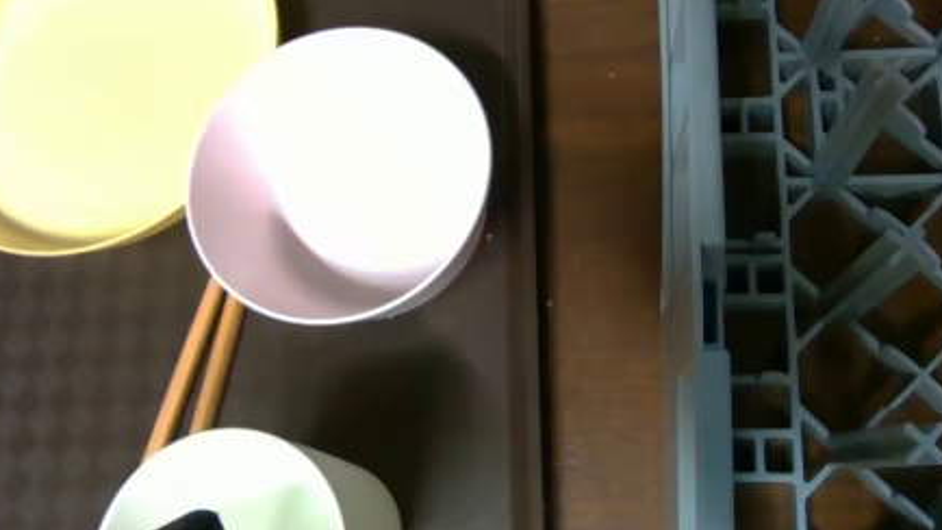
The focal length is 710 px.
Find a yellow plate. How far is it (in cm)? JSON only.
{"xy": [100, 22], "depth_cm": 34.2}
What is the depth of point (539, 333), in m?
0.288
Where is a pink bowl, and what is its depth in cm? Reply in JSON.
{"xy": [337, 198], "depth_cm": 30.2}
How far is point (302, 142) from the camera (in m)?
0.293
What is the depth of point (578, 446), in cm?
27.6
